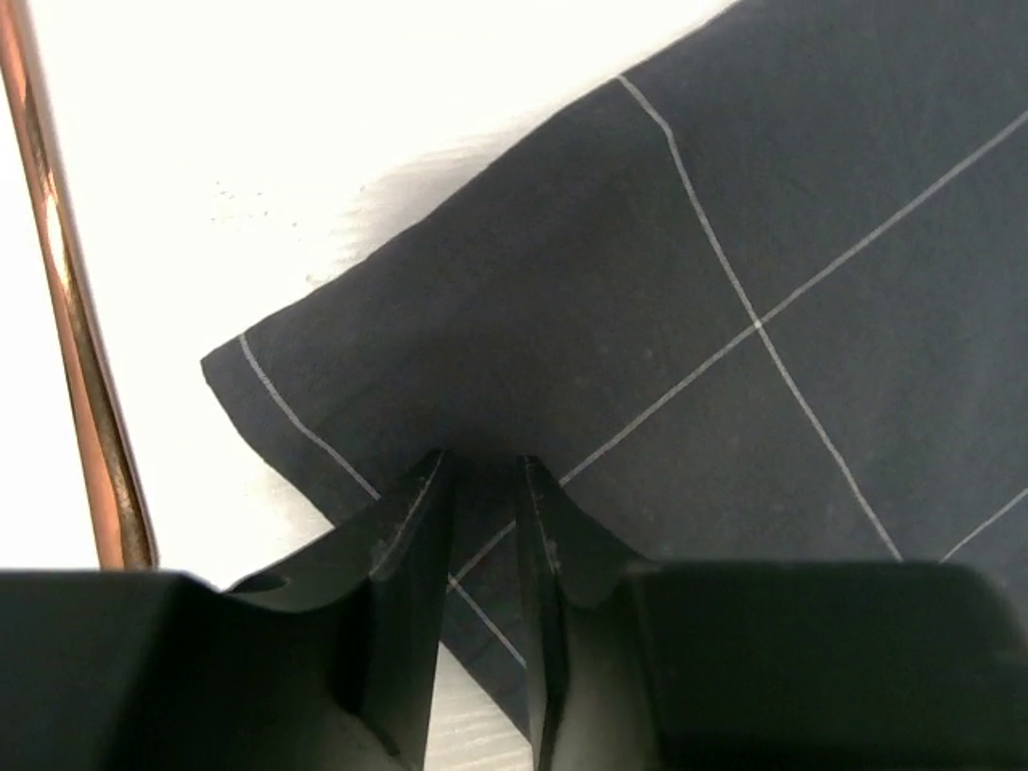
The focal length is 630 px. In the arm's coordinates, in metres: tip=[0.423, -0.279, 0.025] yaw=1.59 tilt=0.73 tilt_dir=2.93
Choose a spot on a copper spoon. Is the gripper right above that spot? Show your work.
Copper spoon: at (73, 323)
Spot straight below the gripper: (484, 467)
Offset right in the picture ≈ -0.085 m
Offset up in the picture ≈ 0.036 m
Picture right, in the arm's axes = (cos(yaw), sin(yaw)) = (cos(1.59), sin(1.59)) = (-0.019, 1.000)
Picture up, in the arm's axes = (-sin(yaw), cos(yaw)) = (-1.000, -0.019)
Move = offset right · picture right + offset up · picture up = -0.085 · (-0.019, 1.000) + 0.036 · (-1.000, -0.019) = (-0.034, -0.086) m
Target = tip + move = (0.423, -0.279) + (-0.034, -0.086) = (0.389, -0.365) m
Length of the move = √((-0.034)² + (-0.086)²) = 0.092 m
Lined up (within 0.02 m)? 0.092 ≥ 0.02, so no
